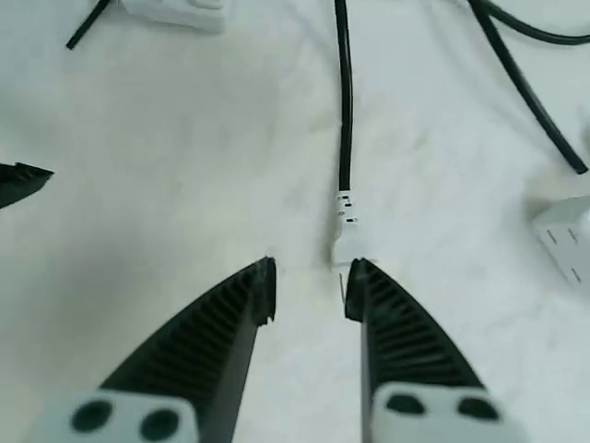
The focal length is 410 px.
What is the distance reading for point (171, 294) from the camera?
0.648 ft

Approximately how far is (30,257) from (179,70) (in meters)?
0.111

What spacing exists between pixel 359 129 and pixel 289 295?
0.087m

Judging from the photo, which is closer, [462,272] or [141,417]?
[141,417]

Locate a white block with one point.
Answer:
[175,10]

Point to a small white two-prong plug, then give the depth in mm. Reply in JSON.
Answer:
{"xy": [343, 234], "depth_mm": 201}

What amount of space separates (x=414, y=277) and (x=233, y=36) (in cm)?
14.4

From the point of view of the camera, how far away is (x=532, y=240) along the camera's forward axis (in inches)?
8.07

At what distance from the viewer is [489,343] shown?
8.09 inches

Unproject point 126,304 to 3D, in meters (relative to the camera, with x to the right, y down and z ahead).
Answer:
(-0.084, 0.039, 0.197)

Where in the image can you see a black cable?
(345, 101)

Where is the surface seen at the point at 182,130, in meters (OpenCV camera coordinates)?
(-0.057, -0.043, 0.196)

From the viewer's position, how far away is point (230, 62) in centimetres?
19.7

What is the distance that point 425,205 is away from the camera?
0.662 feet

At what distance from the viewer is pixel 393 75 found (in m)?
0.200

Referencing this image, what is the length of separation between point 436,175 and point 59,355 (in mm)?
198

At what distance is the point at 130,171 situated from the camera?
19.5 cm

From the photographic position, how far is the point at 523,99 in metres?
0.202

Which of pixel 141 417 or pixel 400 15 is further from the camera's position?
pixel 400 15
